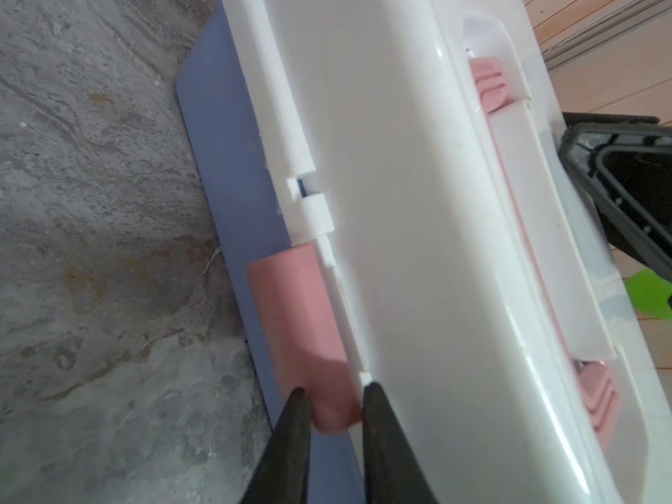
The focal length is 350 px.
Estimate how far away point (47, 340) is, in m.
0.119
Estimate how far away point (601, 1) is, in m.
0.670
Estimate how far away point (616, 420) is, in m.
0.125
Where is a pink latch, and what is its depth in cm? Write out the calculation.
Position in the image: (305, 331)
Edges: (271, 354), (339, 333)
Span in pixels = √((339 − 271)² + (354 − 333)²) = 71 px
Actual span ≈ 2.2 cm
Distance from the camera = focal length × actual span ÷ span in pixels = 350 × 2.2 ÷ 71 = 10.8 cm
